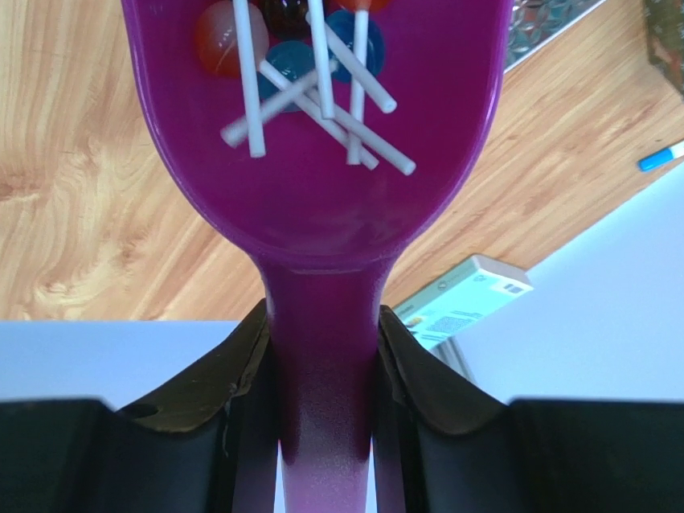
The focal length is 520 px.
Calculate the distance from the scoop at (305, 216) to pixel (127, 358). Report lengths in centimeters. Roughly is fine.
47 centimetres
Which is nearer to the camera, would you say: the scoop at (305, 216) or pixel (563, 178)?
The scoop at (305, 216)
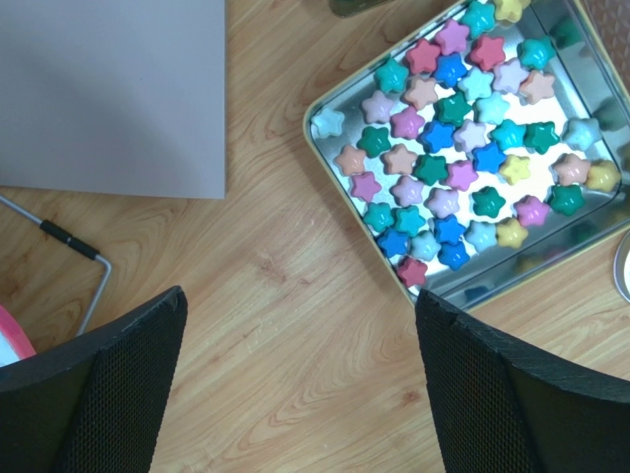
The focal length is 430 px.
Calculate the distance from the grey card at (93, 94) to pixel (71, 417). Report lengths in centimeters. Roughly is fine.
32 centimetres
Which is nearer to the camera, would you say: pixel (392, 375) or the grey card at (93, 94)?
The grey card at (93, 94)
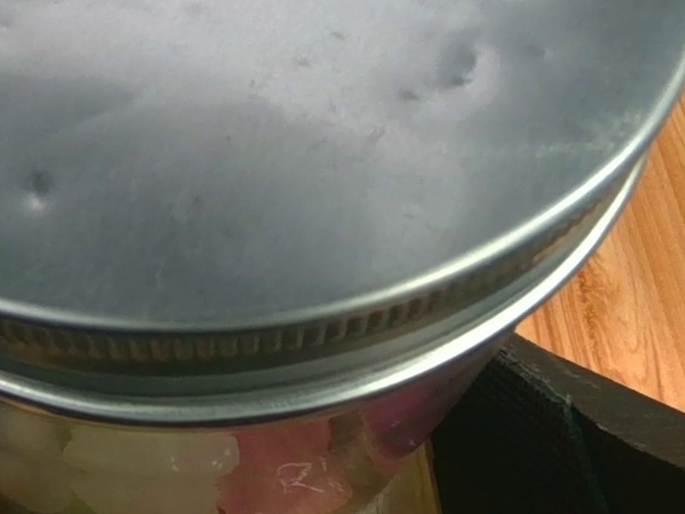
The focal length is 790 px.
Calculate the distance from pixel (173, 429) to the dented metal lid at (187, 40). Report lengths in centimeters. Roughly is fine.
3 centimetres
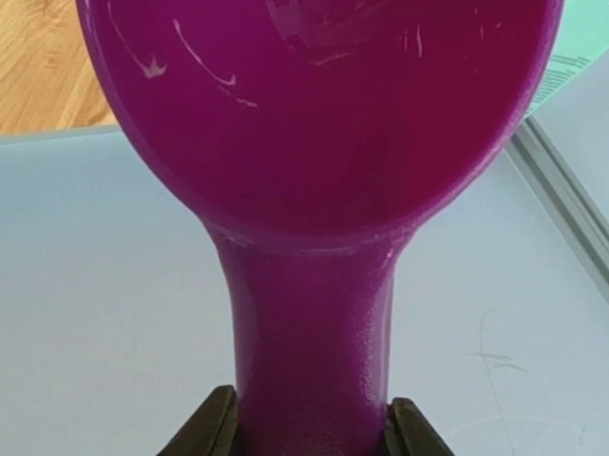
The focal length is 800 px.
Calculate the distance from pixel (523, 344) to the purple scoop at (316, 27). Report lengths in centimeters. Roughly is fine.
58 centimetres
